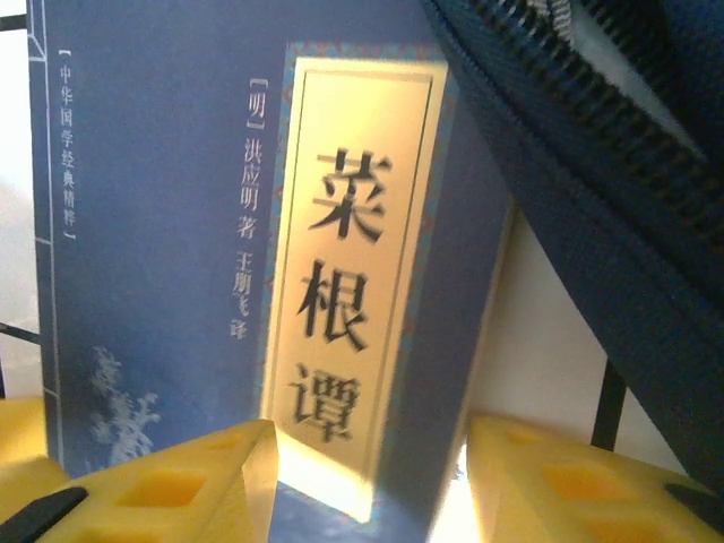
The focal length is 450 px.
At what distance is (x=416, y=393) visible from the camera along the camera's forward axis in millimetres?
86

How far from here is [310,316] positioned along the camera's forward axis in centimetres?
9.3

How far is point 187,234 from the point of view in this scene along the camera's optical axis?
0.105m

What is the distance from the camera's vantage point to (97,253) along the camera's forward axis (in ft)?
0.394

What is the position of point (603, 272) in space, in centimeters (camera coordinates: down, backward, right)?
(-0.1, -6.3, 3.4)

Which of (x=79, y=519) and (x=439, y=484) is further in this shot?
(x=439, y=484)

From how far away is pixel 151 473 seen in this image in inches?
2.75

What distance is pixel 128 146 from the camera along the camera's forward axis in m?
0.108

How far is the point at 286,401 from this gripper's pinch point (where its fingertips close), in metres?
0.021

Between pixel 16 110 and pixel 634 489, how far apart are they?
184 millimetres

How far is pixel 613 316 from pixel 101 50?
0.124 metres

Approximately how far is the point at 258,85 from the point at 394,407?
0.229 ft

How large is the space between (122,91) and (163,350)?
0.211 ft

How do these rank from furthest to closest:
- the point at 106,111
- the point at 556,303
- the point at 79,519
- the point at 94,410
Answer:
1. the point at 94,410
2. the point at 106,111
3. the point at 556,303
4. the point at 79,519

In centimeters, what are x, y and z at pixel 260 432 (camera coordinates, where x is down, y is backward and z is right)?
(2.9, -8.2, -1.9)

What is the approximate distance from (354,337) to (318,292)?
0.012 metres

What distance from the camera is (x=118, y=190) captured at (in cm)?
11.2

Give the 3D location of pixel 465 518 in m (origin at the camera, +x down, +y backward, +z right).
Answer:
(0.053, -0.097, 0.023)

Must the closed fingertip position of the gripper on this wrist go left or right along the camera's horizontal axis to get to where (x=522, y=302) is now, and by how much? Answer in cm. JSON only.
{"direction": "right", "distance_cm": 2.9}

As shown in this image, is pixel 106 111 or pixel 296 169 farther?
pixel 106 111

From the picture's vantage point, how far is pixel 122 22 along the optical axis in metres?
0.102

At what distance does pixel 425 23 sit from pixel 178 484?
8.5 centimetres

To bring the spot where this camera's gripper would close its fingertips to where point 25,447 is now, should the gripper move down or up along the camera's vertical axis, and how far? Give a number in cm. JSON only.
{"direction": "down", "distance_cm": 2.3}

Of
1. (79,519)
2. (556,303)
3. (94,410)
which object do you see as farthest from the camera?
(94,410)

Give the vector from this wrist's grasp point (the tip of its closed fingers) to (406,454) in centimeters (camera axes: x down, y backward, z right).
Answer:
(0.1, 0.4, 0.7)

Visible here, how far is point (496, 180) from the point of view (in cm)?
7.3

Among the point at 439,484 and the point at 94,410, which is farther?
the point at 94,410
